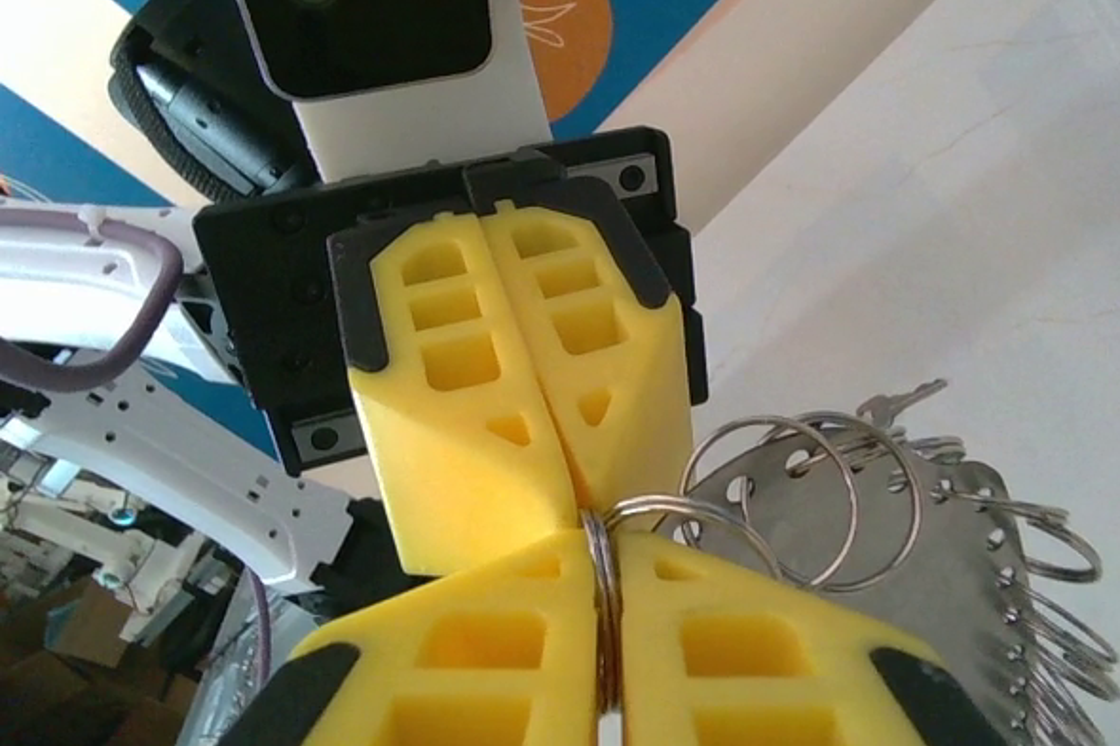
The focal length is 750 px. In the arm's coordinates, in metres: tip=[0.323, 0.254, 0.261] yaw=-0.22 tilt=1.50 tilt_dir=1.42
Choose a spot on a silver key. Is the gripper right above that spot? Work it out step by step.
Silver key: at (883, 409)
Where the gripper would land: (614, 562)
Offset right in the picture ≈ -0.026 m (measured in the arm's xy plane; from this camera angle, the point appears right of the landing spot)
Offset up in the picture ≈ 0.255 m
Picture right, in the arm's axes = (cos(yaw), sin(yaw)) = (cos(-0.22), sin(-0.22)) = (0.976, -0.218)
Picture up, in the arm's axes = (-sin(yaw), cos(yaw)) = (0.218, 0.976)
Move = offset right × picture right + offset up × picture up = -0.026 × (0.976, -0.218) + 0.255 × (0.218, 0.976) = (0.030, 0.255) m
Target = tip + move = (0.323, 0.254) + (0.030, 0.255) = (0.353, 0.509) m
Length of the move = √(0.030² + 0.255²) = 0.257 m
Lined up (within 0.02 m)? 0.257 ≥ 0.02, so no
